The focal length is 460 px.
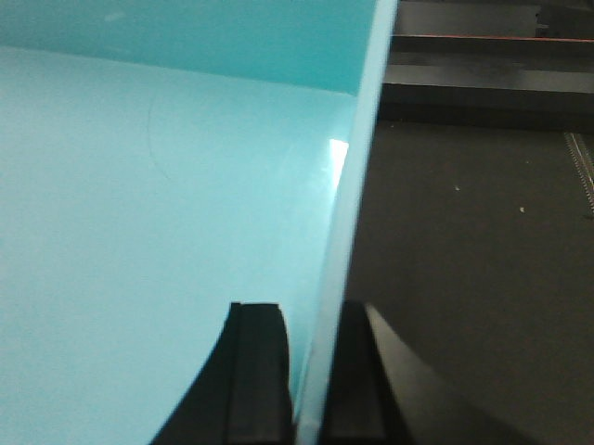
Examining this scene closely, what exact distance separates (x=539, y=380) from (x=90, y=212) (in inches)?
18.97

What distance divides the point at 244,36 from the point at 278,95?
0.032 meters

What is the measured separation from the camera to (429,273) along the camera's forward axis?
60.2cm

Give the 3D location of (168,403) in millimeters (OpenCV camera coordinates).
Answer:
(-50, 76, 177)

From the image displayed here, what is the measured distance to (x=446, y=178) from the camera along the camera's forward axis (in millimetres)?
738

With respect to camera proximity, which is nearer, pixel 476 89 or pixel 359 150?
pixel 359 150

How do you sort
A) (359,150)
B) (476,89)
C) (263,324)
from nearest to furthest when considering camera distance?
(263,324) → (359,150) → (476,89)

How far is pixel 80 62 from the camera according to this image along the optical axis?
0.236 metres

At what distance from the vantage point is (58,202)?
0.211 metres

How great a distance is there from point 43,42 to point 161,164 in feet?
0.314

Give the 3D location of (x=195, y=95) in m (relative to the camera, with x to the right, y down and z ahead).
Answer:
(-0.051, -0.056, 0.228)

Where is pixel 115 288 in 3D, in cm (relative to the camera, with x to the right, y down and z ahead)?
(-7.8, 3.5, 19.8)

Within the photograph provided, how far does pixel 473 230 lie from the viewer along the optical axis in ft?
2.140

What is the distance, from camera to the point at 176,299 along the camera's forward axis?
7.70 inches

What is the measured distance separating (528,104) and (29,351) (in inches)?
31.55

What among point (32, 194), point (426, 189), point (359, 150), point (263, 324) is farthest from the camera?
point (426, 189)

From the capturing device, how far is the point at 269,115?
0.742 ft

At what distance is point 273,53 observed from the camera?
0.726 ft

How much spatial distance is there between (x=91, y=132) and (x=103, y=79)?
0.102 feet

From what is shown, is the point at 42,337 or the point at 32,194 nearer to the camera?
the point at 42,337

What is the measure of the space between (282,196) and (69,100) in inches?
4.58

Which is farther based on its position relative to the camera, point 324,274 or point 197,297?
point 197,297

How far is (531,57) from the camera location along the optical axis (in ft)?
3.070
